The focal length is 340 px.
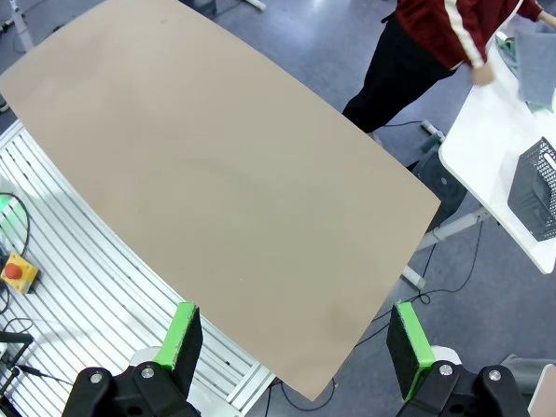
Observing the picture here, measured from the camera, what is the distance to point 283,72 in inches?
34.21

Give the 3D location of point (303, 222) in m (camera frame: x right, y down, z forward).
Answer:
(0.055, 0.030, 0.729)

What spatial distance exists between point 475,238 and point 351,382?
1.196m

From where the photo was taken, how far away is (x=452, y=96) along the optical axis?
2335 millimetres

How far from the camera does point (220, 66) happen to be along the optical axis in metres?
0.836

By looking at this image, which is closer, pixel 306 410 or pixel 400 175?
pixel 400 175

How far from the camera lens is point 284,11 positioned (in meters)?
2.272

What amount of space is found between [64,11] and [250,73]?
2249mm

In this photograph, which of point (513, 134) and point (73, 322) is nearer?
point (73, 322)

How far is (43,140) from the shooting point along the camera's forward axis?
26.30 inches

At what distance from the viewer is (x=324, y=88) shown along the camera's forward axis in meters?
2.048

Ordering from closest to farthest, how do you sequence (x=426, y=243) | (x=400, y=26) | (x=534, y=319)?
(x=400, y=26), (x=426, y=243), (x=534, y=319)

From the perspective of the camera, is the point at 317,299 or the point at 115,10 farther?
the point at 115,10

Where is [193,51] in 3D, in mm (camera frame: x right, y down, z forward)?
(-231, -429, 838)

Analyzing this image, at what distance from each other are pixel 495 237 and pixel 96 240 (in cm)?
225.0

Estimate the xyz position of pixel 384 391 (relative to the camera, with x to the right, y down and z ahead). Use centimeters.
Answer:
(53.9, 92.1, 147.7)

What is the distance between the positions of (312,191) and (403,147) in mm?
1482

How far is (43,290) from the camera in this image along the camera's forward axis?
680 mm

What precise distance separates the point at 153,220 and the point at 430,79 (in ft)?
3.448

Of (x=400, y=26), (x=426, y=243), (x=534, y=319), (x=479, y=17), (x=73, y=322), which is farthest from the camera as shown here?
(x=534, y=319)

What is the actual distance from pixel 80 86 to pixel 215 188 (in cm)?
47.2

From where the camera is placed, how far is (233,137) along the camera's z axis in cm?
76.7

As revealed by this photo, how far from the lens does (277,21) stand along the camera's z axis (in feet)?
7.252
